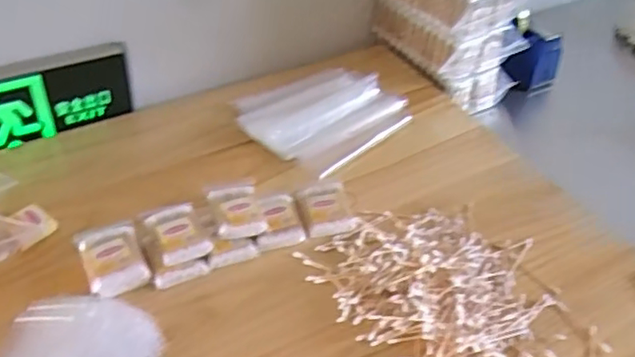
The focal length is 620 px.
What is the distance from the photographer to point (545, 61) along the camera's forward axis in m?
1.049

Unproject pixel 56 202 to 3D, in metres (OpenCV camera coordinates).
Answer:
(-0.318, 0.029, 0.750)

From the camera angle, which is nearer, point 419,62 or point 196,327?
point 196,327

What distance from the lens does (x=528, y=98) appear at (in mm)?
1109

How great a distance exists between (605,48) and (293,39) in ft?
2.250

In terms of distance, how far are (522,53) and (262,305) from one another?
24.85 inches

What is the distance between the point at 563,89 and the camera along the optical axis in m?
1.335

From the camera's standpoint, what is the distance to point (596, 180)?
131.3 centimetres

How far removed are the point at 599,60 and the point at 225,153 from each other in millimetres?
858

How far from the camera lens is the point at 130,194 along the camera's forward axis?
30.54 inches

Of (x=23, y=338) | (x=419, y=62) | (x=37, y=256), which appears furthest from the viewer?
(x=419, y=62)

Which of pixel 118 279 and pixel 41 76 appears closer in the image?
pixel 118 279

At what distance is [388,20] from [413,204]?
0.402m

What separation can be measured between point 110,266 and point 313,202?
0.247 m

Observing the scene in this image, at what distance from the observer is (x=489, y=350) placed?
602 millimetres

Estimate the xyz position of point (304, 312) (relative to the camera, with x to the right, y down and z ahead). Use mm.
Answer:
(-14, 143, 656)

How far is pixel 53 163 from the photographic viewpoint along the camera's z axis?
0.808 metres

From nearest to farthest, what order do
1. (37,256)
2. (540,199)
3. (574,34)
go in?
1. (37,256)
2. (540,199)
3. (574,34)

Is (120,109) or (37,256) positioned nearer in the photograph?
(37,256)

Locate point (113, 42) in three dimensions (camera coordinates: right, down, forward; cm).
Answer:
(-27.4, -18.2, 82.6)

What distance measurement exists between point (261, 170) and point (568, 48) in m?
0.841

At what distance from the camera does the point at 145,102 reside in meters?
0.894

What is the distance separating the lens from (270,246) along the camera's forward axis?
2.322ft
